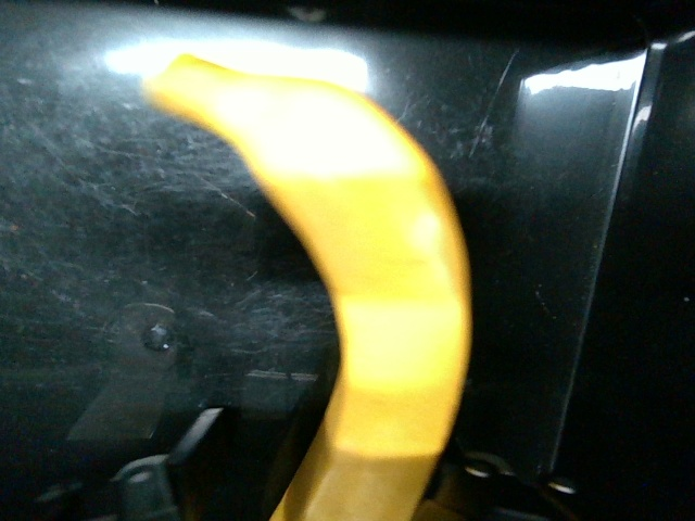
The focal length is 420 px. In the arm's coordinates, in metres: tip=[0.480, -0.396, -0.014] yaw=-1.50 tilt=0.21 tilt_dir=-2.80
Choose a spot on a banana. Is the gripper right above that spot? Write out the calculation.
Banana: pixel (375, 293)
Spot straight below the gripper: (324, 424)
Offset right in the image ≈ 0.014 m
Offset up in the image ≈ 0.071 m
Image right, in the arm's axes = (cos(yaw), sin(yaw)) = (cos(-1.50), sin(-1.50)) = (0.071, -0.997)
Image up, in the arm's axes = (-sin(yaw), cos(yaw)) = (0.997, 0.071)
Move = offset right × image right + offset up × image up = 0.014 × (0.071, -0.997) + 0.071 × (0.997, 0.071) = (0.072, -0.009) m
Target = tip + move = (0.480, -0.396) + (0.072, -0.009) = (0.552, -0.405) m
Distance to move = √(0.072² + (-0.009)²) = 0.073 m
Lined up (within 0.02 m)? 0.073 ≥ 0.02, so no
